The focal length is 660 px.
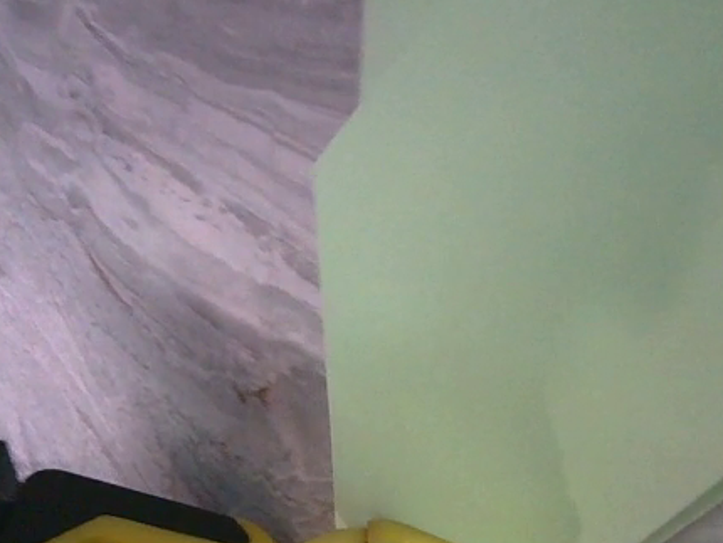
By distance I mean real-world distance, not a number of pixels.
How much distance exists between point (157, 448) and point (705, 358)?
0.133m

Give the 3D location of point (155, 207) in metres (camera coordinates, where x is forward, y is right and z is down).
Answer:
(0.135, -0.042, -0.013)

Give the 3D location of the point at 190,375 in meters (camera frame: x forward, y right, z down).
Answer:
(0.139, -0.036, 0.022)

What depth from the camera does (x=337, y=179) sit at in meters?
0.095

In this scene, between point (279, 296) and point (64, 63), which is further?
point (64, 63)

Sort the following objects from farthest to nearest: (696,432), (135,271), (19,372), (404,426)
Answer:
(19,372), (135,271), (404,426), (696,432)

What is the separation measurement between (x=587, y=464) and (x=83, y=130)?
0.435 ft

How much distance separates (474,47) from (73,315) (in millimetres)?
148

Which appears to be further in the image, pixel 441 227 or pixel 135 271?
pixel 135 271

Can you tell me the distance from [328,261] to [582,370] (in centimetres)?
3.9

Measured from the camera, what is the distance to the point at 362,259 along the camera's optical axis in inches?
3.49

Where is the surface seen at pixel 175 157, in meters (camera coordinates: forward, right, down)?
(0.125, -0.035, -0.022)

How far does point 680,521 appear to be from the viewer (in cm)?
6.7

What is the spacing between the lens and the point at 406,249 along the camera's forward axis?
0.083 meters

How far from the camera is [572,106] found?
0.067 meters

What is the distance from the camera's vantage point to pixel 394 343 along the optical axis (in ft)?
0.283

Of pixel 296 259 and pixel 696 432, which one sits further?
pixel 296 259

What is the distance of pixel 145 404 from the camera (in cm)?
15.9

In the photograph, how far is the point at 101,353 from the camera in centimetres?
17.3

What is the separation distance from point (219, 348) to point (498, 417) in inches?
2.68

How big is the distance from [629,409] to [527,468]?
0.045 ft

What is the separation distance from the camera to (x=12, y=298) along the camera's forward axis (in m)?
0.220

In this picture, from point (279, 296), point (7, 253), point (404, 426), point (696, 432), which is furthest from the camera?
point (7, 253)
